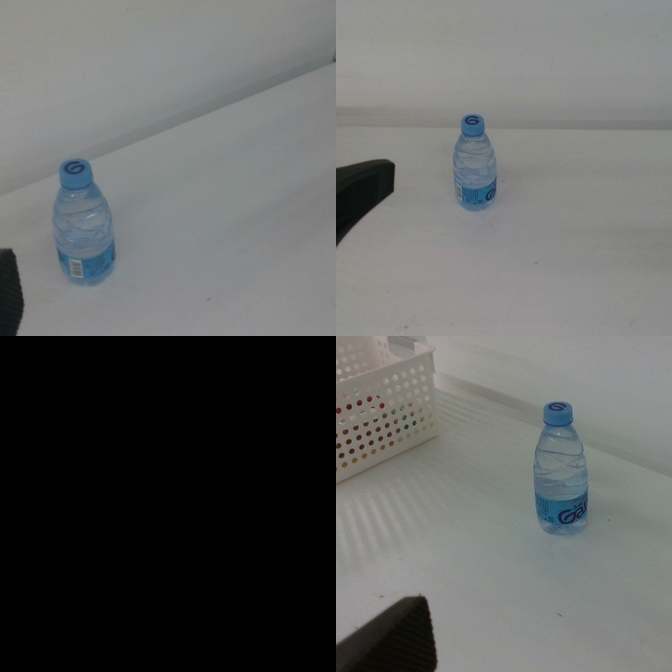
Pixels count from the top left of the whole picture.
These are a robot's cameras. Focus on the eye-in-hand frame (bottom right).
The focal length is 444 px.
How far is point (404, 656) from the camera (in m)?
0.107
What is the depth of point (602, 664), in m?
0.425
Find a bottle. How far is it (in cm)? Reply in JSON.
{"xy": [561, 474], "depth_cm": 51.1}
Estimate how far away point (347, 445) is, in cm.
64.2
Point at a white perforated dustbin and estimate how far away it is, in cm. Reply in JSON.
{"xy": [351, 416], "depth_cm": 62.6}
